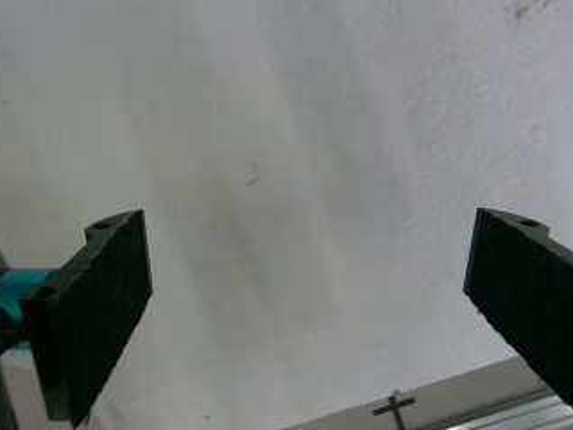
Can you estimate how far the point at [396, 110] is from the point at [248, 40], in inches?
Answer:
Roughly 2.2 in
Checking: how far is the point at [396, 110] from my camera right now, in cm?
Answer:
Roughly 13.6 cm
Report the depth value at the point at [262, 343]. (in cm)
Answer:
Roughly 15.3 cm
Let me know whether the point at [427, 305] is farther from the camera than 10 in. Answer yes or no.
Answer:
No
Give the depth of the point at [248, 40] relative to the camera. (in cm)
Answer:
Roughly 12.7 cm
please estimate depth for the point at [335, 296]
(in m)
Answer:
Roughly 0.151 m
